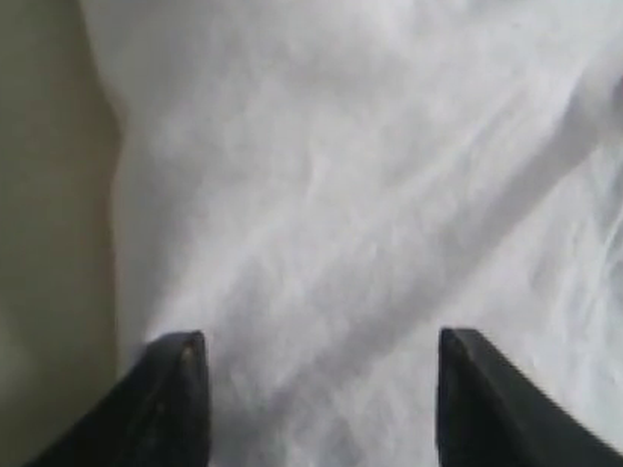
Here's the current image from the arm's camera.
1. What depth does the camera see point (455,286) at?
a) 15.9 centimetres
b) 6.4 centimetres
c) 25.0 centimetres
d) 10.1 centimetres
a
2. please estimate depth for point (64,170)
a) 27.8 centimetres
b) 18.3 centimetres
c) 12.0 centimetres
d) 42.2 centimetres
c
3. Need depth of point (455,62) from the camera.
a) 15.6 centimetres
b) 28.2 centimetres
a
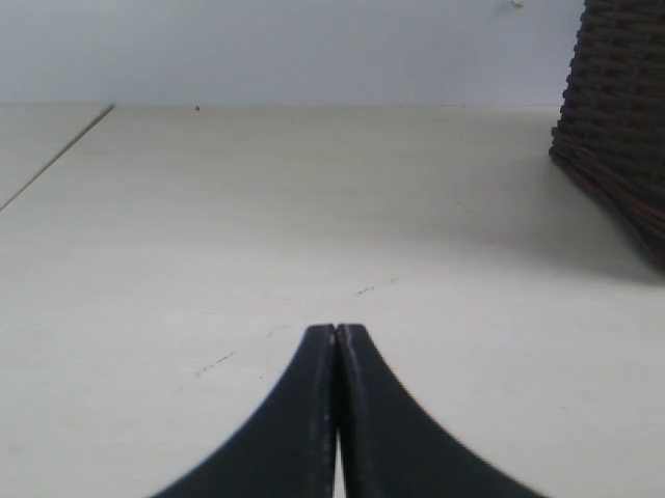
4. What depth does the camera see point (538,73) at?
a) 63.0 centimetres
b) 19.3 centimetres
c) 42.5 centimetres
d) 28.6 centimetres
a
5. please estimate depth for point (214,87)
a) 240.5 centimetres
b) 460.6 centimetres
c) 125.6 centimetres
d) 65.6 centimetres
d
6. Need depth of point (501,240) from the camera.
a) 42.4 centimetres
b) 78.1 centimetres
a
